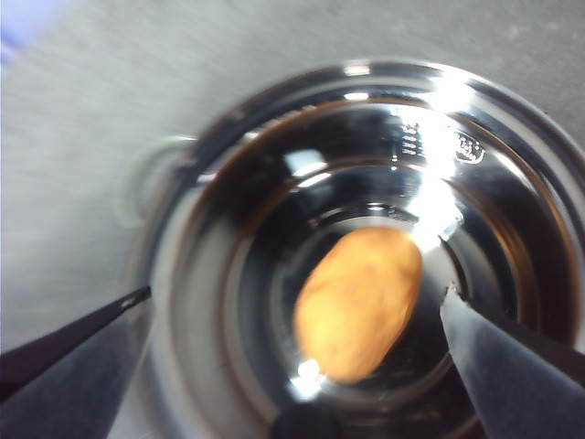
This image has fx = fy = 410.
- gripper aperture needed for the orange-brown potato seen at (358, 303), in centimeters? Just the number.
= 5.8
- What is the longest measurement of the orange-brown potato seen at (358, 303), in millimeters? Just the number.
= 88
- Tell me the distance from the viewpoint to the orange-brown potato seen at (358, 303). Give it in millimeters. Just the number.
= 215
